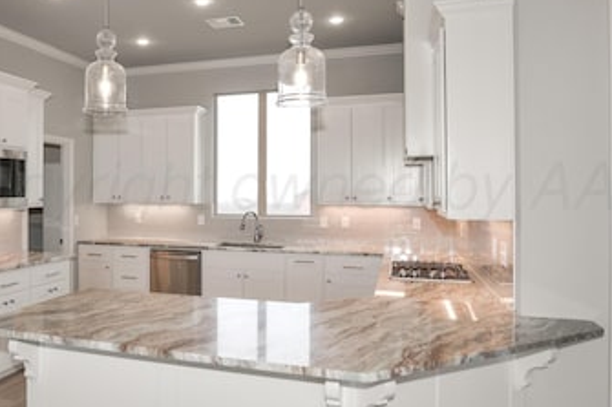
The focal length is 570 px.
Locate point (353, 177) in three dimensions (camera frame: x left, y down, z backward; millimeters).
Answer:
(-425, -253, -5760)

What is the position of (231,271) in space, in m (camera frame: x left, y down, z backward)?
(0.76, 0.67, -5.63)

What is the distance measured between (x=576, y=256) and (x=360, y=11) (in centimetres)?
276

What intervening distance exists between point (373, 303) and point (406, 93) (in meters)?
1.44

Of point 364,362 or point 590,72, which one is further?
point 590,72

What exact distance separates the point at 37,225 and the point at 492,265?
13.8 feet

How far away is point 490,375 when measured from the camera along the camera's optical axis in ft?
8.67

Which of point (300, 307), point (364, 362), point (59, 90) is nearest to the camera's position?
point (364, 362)

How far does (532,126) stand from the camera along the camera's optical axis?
2.78 m

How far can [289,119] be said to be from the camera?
6175 millimetres

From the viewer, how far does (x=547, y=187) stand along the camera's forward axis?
9.11 ft

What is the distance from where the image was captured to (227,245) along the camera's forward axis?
585 centimetres

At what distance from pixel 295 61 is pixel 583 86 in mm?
1270

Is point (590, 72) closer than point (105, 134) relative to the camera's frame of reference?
Yes

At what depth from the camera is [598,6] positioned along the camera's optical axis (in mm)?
2727

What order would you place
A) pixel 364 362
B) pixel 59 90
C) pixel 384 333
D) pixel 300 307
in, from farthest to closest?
pixel 59 90
pixel 300 307
pixel 384 333
pixel 364 362

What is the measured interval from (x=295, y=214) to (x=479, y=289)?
284cm

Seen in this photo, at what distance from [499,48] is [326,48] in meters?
3.23

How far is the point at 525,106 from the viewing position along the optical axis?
2786mm

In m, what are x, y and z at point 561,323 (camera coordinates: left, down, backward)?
(-1.06, 0.51, -2.71)

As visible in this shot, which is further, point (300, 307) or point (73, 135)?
point (73, 135)

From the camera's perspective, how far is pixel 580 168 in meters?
2.74

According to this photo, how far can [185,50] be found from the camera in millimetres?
5677
